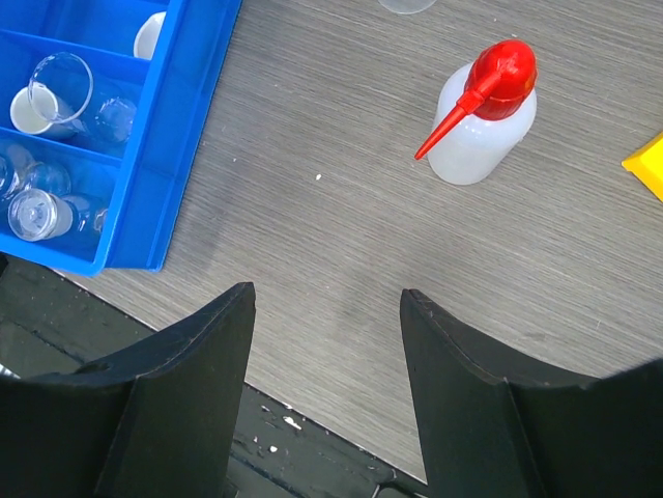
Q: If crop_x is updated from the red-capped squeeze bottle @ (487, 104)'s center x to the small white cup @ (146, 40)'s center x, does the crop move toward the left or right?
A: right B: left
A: B
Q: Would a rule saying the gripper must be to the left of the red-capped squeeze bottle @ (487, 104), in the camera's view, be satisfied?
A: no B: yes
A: B
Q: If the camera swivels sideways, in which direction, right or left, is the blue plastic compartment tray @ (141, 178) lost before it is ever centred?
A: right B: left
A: A
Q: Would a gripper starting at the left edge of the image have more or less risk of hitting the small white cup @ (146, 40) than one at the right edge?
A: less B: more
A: B
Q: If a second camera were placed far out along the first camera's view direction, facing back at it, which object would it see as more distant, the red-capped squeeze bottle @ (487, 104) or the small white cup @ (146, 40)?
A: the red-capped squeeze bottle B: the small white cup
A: A
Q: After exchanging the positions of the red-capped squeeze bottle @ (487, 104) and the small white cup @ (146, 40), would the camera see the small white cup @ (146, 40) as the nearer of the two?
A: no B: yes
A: B
